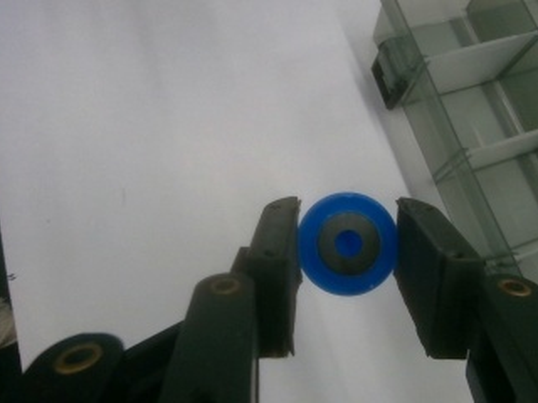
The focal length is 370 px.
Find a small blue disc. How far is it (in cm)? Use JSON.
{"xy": [340, 219], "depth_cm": 8.7}
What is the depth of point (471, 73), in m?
0.20
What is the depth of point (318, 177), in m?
0.19
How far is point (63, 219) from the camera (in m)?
0.18
